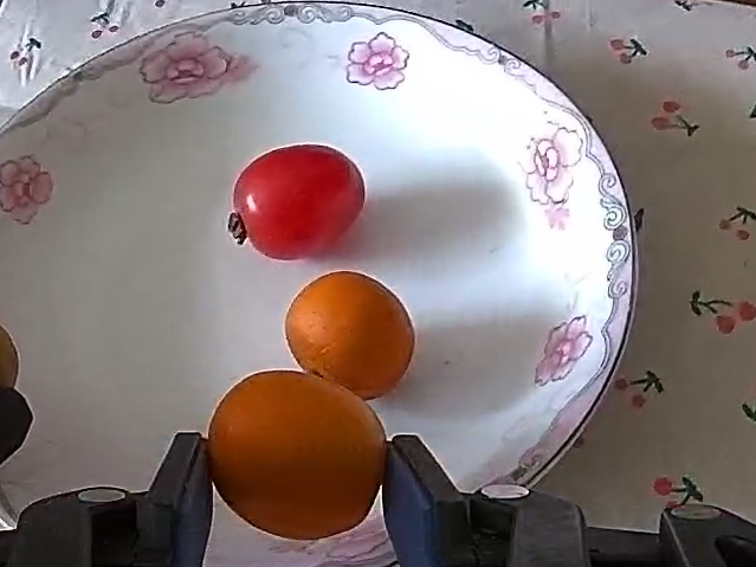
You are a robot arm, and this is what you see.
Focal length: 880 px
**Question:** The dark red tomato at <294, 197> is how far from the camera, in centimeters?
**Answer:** Approximately 22.4cm

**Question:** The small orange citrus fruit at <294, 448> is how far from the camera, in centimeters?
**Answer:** Approximately 13.9cm

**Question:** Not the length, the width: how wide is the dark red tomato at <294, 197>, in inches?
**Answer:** Approximately 1.3in

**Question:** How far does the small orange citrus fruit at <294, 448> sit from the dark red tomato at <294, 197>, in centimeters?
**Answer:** Approximately 9.6cm

